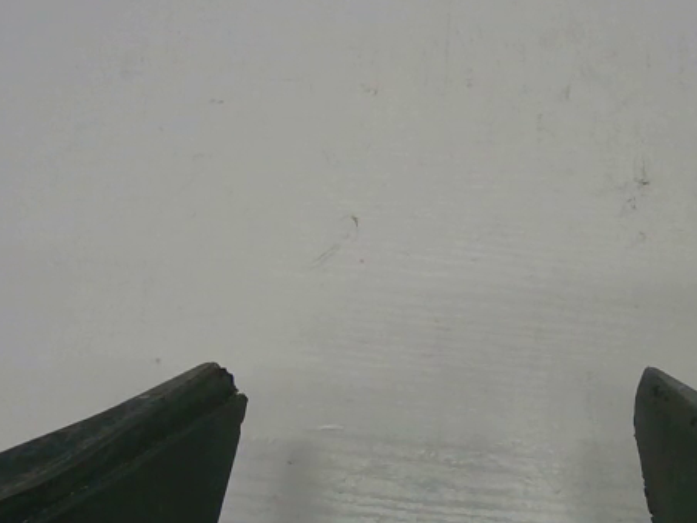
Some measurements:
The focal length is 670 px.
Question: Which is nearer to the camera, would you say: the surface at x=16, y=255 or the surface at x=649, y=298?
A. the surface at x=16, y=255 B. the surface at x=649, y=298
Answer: B

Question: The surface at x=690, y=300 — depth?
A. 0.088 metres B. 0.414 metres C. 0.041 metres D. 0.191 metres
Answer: D

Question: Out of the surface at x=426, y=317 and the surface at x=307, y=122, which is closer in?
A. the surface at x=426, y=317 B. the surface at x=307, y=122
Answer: A

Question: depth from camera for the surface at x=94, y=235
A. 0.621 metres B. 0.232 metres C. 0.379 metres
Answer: B

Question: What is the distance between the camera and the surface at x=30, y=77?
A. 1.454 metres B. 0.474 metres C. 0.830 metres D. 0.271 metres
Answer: D

